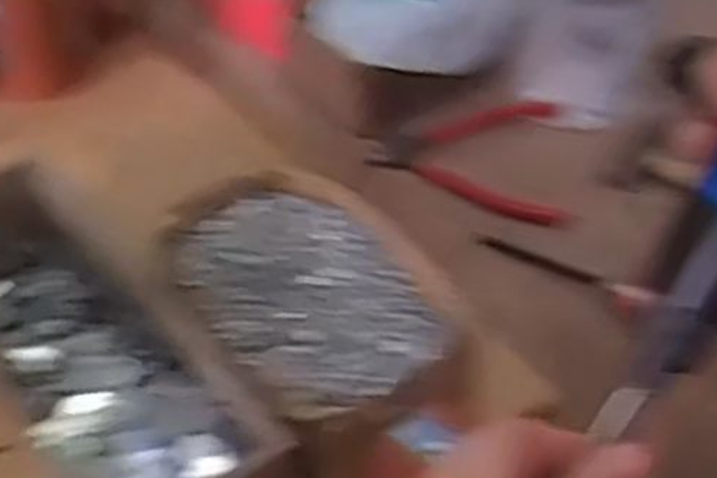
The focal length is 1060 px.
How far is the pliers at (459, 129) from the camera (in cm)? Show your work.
Edges: (369, 151), (569, 220)
Physical size across the view ≈ 14.6 cm
Apparent size = √((569 − 369)² + (220 − 151)²) = 212 px
Distance from the camera = focal length × physical size ÷ apparent size = 1060 × 14.6 ÷ 212 = 73.0 cm
